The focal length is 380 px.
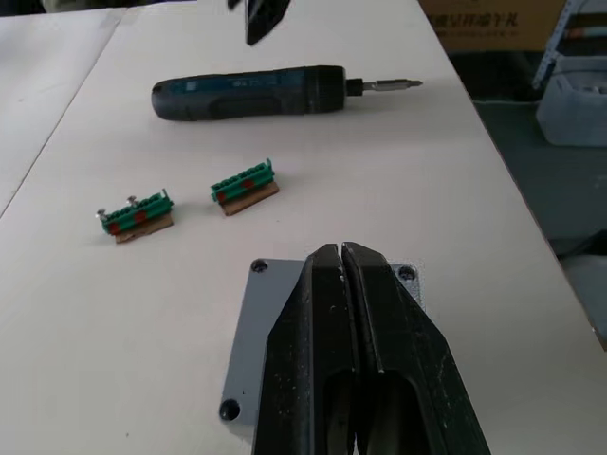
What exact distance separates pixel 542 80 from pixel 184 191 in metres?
1.52

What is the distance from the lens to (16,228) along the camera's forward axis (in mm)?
281

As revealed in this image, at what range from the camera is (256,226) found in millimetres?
264

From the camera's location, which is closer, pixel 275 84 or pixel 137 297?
pixel 137 297

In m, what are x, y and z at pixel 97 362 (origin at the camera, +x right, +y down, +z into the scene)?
(-0.118, 0.078, 0.211)

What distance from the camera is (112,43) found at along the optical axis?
470 millimetres

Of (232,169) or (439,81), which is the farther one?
(439,81)

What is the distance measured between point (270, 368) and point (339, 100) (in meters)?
0.29

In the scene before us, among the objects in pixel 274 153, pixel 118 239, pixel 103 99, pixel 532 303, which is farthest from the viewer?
pixel 103 99

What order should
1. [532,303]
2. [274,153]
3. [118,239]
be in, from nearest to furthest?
1. [532,303]
2. [118,239]
3. [274,153]

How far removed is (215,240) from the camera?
0.26 meters

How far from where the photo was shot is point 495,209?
10.06 inches

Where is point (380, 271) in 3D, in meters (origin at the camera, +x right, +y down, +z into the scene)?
(0.015, 0.009, 0.075)

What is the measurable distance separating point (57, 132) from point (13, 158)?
44 millimetres

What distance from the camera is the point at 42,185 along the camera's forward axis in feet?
1.02

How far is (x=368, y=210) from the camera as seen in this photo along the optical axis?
0.26 metres

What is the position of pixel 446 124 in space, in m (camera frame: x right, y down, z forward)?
(0.121, -0.086, 0.315)

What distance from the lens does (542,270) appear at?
225 mm

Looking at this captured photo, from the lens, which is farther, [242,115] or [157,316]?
[242,115]

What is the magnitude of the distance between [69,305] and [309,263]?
221 mm

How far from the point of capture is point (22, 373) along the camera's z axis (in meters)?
0.21

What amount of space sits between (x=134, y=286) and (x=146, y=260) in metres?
0.02

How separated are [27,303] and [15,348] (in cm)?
3.1
